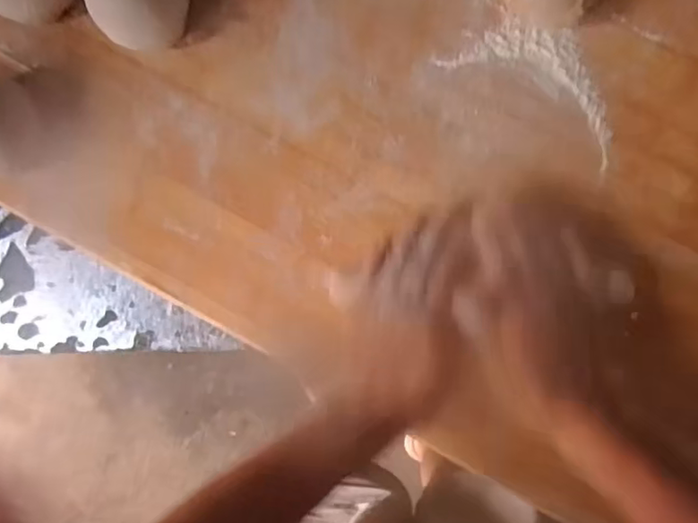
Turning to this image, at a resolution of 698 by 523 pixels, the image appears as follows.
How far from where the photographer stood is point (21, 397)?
54.42 inches

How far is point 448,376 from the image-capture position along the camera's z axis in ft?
1.225

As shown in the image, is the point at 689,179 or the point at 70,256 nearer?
the point at 689,179

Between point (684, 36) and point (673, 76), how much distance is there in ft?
0.089

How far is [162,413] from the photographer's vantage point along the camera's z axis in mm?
1318

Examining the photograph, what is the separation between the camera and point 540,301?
37.1 centimetres

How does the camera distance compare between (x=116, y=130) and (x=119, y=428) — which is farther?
(x=119, y=428)

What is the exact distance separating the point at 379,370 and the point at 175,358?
3.396ft

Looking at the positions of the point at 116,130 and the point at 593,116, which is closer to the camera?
the point at 593,116

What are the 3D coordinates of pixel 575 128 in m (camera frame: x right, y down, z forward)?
(0.160, -0.093, 0.416)

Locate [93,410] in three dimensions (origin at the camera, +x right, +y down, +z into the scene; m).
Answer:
(-0.572, 0.337, 1.349)

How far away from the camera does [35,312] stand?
51.2 cm

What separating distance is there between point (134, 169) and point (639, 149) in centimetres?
37.2

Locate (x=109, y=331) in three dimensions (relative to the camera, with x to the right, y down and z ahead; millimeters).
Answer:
(-197, 59, 499)

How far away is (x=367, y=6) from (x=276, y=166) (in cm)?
13.3

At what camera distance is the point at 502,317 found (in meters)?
0.366

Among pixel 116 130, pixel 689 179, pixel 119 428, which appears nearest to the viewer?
pixel 689 179

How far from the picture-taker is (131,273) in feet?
1.546

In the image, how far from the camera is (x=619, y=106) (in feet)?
1.360

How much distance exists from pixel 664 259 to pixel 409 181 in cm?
18.7

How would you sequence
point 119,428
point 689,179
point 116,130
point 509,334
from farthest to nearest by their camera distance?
point 119,428
point 116,130
point 689,179
point 509,334

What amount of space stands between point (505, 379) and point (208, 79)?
0.310m

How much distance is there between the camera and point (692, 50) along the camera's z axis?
404mm
